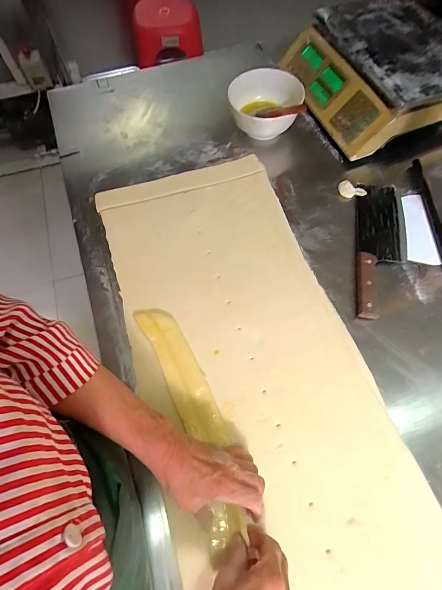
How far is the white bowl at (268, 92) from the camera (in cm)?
68.8
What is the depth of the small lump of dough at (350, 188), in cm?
63.6
